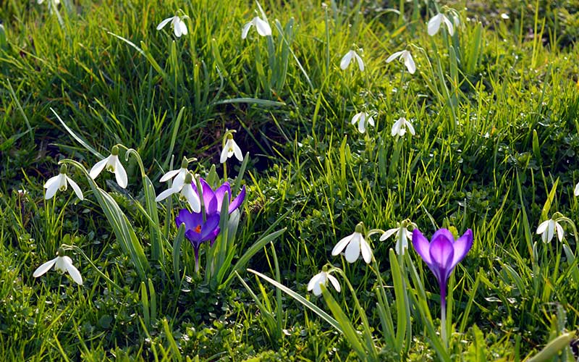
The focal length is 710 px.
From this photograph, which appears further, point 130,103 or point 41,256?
point 130,103

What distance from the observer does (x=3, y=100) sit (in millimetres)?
2996

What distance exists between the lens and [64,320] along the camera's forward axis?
89.2 inches

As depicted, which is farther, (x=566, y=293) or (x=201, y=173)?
(x=201, y=173)

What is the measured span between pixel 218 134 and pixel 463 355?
1.59 m

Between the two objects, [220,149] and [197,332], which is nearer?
[197,332]

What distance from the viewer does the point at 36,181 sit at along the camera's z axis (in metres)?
2.92

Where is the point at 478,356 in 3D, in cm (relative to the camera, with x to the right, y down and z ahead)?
(48, 45, 179)

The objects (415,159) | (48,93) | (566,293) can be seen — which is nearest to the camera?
(566,293)

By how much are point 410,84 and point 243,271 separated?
1.25 meters

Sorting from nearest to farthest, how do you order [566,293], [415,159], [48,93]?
1. [566,293]
2. [415,159]
3. [48,93]

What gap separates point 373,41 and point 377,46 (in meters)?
0.09

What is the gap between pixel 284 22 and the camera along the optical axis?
355 cm

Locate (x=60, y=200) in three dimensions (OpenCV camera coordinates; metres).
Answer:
(-0.88, 0.08, 2.72)

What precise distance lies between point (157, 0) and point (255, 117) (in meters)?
0.78

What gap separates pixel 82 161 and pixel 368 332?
5.02 feet

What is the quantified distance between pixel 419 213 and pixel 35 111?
169 cm

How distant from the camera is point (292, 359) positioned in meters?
2.10

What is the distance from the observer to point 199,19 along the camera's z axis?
10.4ft

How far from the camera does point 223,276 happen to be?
2.33 m

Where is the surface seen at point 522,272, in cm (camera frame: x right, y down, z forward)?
(74, 29, 224)

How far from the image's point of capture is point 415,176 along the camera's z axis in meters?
2.72

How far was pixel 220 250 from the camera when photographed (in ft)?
7.39
